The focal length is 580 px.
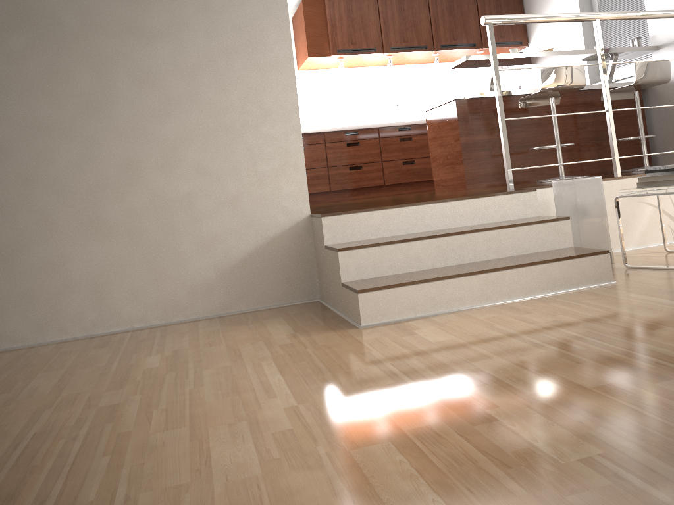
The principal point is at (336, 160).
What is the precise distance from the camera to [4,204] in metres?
2.69

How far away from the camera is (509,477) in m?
1.04

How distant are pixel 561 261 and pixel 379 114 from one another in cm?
461

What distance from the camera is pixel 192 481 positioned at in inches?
45.8

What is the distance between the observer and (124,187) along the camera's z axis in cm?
283

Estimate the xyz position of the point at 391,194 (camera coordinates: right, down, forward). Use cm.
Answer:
(60, 38, 634)

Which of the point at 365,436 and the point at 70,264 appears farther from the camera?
the point at 70,264

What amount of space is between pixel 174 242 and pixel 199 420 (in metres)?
1.47

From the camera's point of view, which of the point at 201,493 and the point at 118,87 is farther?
the point at 118,87

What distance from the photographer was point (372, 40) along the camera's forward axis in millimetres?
6409

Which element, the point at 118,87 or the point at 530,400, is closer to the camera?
the point at 530,400

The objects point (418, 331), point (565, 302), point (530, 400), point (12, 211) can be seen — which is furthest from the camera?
point (12, 211)

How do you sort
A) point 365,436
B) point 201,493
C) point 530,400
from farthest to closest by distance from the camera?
point 530,400 > point 365,436 > point 201,493

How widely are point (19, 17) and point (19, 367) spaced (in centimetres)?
161

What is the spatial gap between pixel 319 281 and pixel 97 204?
117 centimetres

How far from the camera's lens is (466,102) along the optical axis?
4.76m

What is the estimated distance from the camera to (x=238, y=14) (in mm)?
3045

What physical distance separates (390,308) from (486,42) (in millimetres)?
5085

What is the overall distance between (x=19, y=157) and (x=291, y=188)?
1.31 metres

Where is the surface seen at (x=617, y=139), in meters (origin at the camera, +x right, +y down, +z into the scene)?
(2.48, -0.19, 5.10)

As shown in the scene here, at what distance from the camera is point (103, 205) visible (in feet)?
9.19

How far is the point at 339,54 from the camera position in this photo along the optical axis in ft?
20.6

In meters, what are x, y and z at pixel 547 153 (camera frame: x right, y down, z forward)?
(1.80, -0.06, 4.91)
